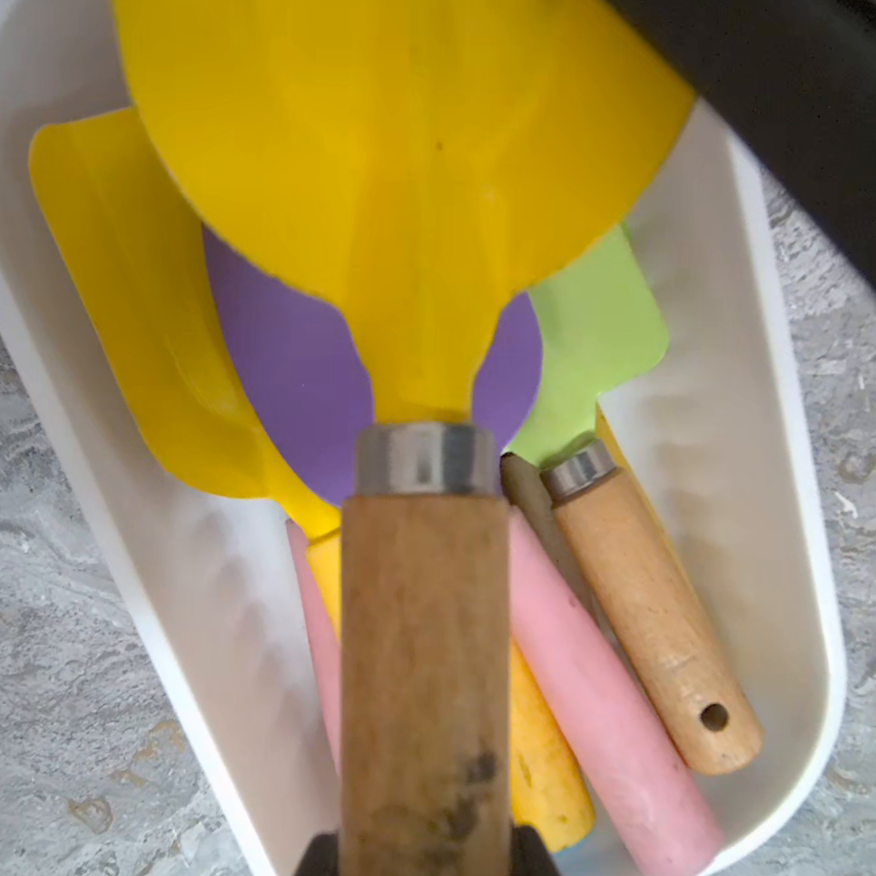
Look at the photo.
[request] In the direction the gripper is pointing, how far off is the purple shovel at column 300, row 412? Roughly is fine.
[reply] 7 cm
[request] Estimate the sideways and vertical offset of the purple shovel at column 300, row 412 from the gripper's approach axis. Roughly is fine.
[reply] 3 cm to the left, 4 cm up
